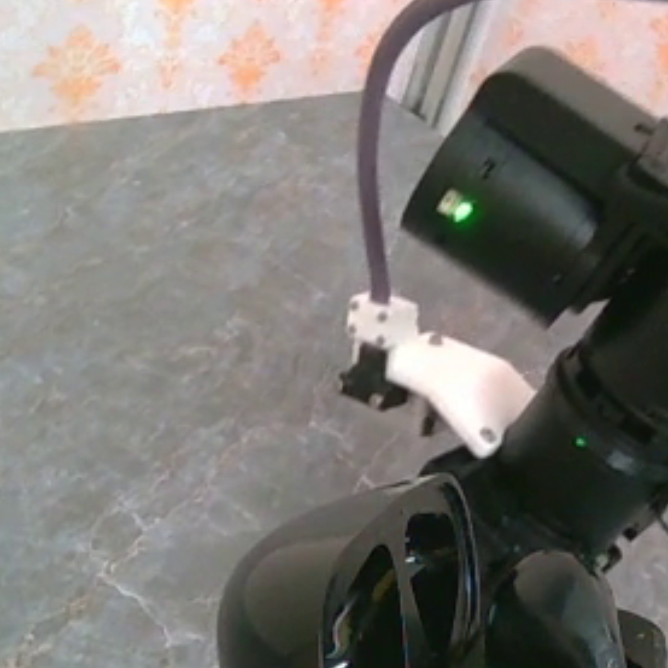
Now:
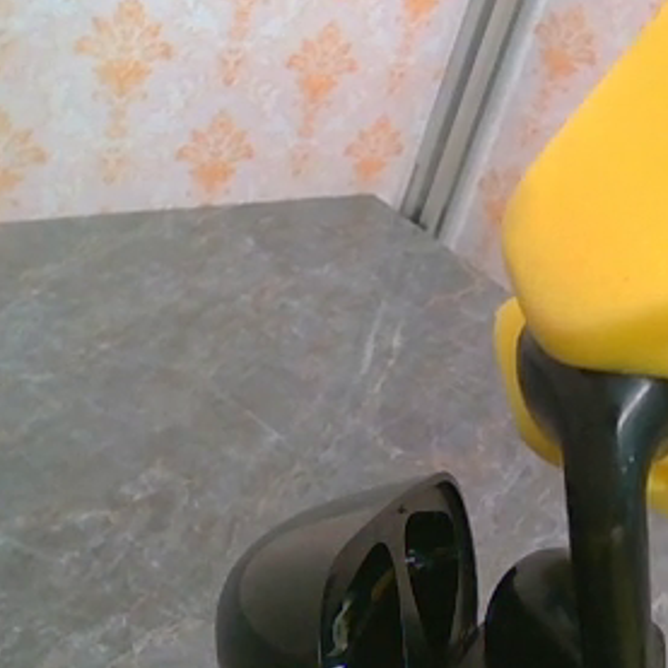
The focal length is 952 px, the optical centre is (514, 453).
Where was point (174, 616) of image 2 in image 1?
[265, 419]
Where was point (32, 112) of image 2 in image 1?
[109, 29]
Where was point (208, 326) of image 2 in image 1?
[259, 208]
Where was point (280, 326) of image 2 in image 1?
[315, 207]
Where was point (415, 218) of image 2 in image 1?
[416, 110]
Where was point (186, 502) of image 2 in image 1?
[262, 342]
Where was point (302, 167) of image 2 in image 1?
[320, 67]
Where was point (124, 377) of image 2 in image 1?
[202, 248]
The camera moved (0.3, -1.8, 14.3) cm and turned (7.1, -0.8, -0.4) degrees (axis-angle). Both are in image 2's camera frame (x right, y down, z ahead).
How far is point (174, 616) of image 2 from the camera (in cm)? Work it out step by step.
Match in image 1: (265, 419)
Lens distortion: small
Without the rotation = (265, 419) rotated by (-7.1, 0.8, 0.4) degrees = (278, 535)
Shift in x = 278 - 174 = 104 px
Pixels from centre = 278 - 514 = -236 px
Depth = (focal length * move right - pixels from centre * move ahead) / shift = (952 * 0.3 - (-236) * 14.3) / 104 = (285.6 - (-3374.8)) / 104 = 3660.4 / 104 = 35.2 cm
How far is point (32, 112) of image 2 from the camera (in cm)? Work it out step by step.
Match in image 1: (109, 29)
Lens distortion: small
Without the rotation = (109, 29) rotated by (-7.1, 0.8, 0.4) degrees = (145, 163)
Shift in x = 145 - 32 = 113 px
Pixels from centre = 145 - 514 = -369 px
Depth = (focal length * move right - pixels from centre * move ahead) / shift = (952 * 0.3 - (-369) * 14.3) / 113 = (285.6 - (-5276.7)) / 113 = 5562.3 / 113 = 49.2 cm
